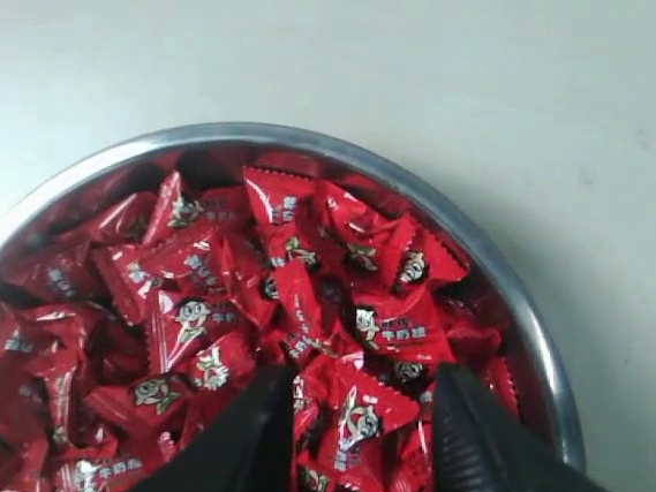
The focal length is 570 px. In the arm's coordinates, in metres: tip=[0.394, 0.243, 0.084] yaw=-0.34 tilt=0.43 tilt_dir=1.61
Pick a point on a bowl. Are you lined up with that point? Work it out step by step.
Bowl: at (209, 152)
Going straight down, the gripper lands at: (396, 358)
Gap right in the image ≈ -0.068 m
Gap up in the image ≈ 0.070 m
Image right, in the arm's axes = (cos(yaw), sin(yaw)) = (cos(-0.34), sin(-0.34)) = (0.943, -0.333)
Image up, in the arm's axes = (-sin(yaw), cos(yaw)) = (0.333, 0.943)
Move = gap right × image right + gap up × image up = -0.068 × (0.943, -0.333) + 0.070 × (0.333, 0.943) = (-0.041, 0.089) m
Goal = tip + move = (0.394, 0.243) + (-0.041, 0.089) = (0.353, 0.332) m
Distance to move = √((-0.041)² + 0.089²) = 0.098 m
Lined up (within 0.02 m)? 0.098 ≥ 0.02, so no
